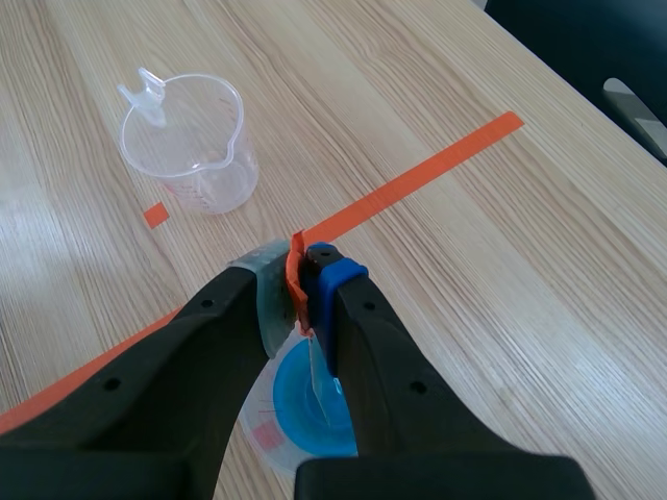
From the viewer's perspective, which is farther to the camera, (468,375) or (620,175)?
(620,175)

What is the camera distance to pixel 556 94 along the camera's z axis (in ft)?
1.23

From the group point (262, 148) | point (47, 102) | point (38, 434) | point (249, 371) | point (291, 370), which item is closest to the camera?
point (38, 434)

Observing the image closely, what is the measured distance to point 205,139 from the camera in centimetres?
38.1

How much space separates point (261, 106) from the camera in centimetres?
40.3

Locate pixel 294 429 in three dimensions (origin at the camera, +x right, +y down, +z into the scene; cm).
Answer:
(-3.2, 12.7, 28.2)

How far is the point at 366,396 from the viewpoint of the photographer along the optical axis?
0.251 ft

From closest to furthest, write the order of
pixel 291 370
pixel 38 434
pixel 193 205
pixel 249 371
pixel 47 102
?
1. pixel 38 434
2. pixel 249 371
3. pixel 291 370
4. pixel 193 205
5. pixel 47 102

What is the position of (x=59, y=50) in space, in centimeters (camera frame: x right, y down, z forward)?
(-31.9, -22.5, 45.8)

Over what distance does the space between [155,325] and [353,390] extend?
0.959 ft

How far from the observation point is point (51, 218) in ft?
1.25

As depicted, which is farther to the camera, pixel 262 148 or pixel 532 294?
pixel 262 148

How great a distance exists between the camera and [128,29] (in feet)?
1.51

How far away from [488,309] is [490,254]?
4.6 centimetres

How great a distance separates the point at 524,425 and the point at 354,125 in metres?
0.29

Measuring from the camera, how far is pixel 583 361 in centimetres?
29.5

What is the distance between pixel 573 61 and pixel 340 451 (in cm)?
47.9

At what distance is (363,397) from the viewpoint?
7.9 cm

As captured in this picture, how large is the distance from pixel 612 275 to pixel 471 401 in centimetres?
14.9

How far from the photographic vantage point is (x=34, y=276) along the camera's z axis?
360 mm

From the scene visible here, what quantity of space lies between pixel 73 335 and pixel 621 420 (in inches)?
16.74

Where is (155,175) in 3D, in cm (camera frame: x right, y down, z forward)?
(-12.8, -5.0, 28.2)

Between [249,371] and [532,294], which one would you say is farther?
[532,294]
